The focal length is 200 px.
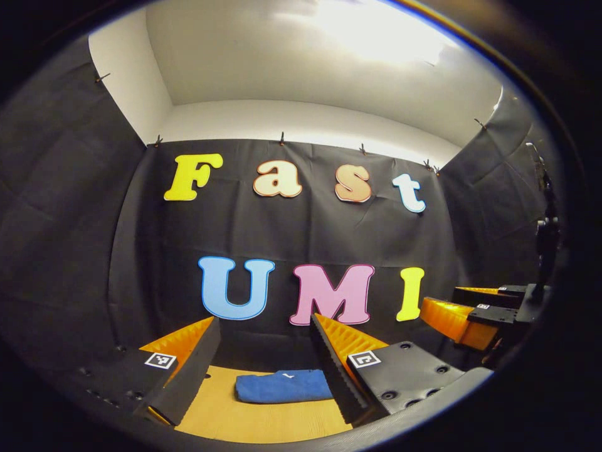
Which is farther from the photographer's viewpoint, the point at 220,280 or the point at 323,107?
the point at 323,107

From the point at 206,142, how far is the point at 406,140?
1872 millimetres

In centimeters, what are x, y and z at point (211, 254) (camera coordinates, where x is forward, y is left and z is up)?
(78.4, 37.8, -13.9)

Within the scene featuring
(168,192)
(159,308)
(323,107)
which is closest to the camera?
(159,308)

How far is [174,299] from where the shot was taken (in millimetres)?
701

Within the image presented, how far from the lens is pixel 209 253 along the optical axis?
2.573ft

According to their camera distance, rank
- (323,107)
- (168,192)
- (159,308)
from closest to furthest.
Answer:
(159,308) → (168,192) → (323,107)

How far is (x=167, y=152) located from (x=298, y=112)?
120.5 cm

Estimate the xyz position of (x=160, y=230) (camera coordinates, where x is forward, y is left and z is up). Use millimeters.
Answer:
(775, 653, -18)

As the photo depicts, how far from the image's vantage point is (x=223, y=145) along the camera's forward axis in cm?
96.1

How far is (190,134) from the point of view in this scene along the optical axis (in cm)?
134.6

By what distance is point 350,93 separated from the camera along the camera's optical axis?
1.582 metres

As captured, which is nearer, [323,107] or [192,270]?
[192,270]

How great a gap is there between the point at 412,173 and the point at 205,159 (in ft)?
3.976

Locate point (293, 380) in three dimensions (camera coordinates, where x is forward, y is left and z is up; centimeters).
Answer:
(60.7, -1.4, -72.9)

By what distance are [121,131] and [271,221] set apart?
1.068m

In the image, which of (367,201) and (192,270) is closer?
(192,270)

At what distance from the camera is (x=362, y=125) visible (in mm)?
1646

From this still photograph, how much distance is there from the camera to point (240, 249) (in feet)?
2.664

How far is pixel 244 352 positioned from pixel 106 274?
2.615ft

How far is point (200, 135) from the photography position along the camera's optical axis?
1359 mm

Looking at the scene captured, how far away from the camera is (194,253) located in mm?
772

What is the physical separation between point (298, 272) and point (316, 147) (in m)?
0.763
